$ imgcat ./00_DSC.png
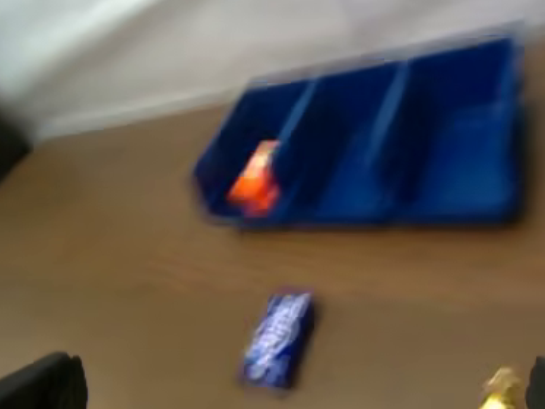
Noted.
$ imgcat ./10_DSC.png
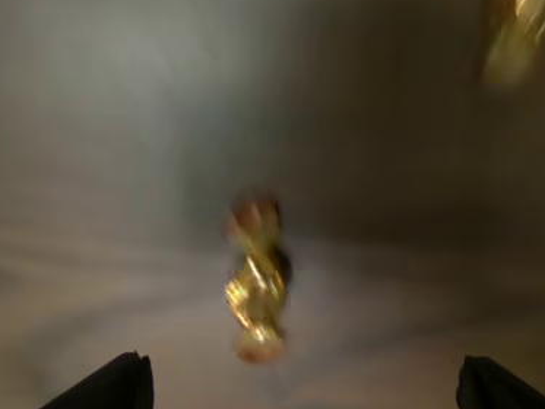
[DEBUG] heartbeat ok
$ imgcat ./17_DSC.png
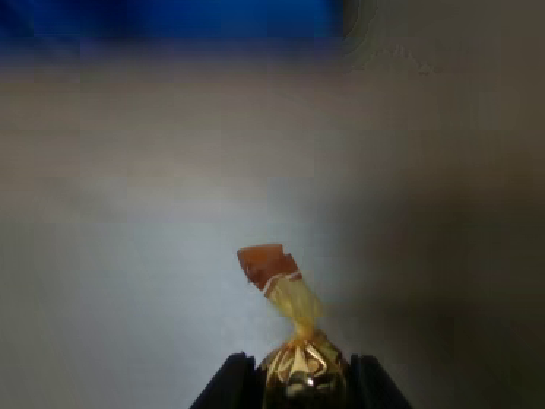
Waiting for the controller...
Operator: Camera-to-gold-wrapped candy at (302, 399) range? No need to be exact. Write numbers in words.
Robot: eight centimetres
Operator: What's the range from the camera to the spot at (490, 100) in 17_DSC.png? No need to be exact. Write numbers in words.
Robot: nineteen centimetres
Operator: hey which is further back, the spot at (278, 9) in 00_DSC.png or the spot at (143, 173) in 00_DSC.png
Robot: the spot at (143, 173) in 00_DSC.png
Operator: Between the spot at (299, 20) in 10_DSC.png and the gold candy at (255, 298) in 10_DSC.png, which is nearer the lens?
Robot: the spot at (299, 20) in 10_DSC.png
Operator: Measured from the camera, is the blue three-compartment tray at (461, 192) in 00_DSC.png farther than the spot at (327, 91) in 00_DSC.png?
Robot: no
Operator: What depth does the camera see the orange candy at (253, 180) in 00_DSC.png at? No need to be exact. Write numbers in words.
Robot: forty-eight centimetres
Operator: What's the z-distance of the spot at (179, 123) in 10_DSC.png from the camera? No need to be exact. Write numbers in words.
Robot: sixteen centimetres
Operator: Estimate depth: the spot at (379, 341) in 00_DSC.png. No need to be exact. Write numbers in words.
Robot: thirty-five centimetres
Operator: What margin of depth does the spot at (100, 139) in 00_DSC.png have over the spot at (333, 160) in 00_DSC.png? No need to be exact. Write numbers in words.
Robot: forty-two centimetres
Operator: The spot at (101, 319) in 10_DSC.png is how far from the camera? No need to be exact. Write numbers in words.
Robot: eighteen centimetres
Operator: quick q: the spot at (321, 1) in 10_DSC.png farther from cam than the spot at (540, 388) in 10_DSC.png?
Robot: no
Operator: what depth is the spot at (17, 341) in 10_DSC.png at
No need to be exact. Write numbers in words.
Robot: eighteen centimetres
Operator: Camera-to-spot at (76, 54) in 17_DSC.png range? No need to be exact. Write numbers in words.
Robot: twenty-two centimetres
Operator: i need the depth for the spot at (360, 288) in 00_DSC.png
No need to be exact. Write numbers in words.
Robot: thirty-nine centimetres
